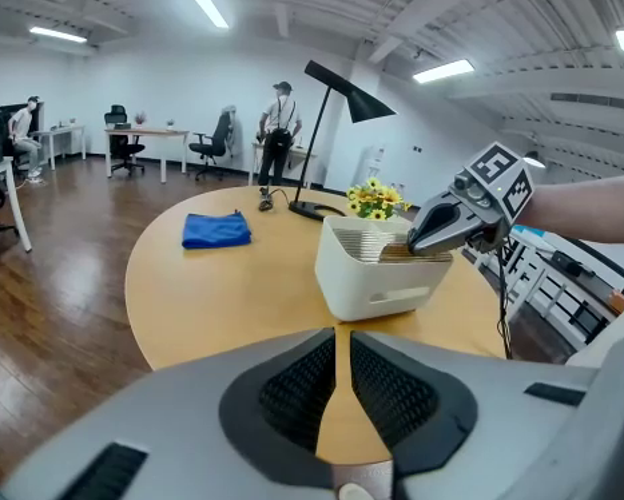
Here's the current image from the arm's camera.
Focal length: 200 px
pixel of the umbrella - Umbrella not visible
point column 269, row 60 distance from viewpoint - 233 cm
est. distance point column 239, row 326 to point column 321, row 40 - 383 cm
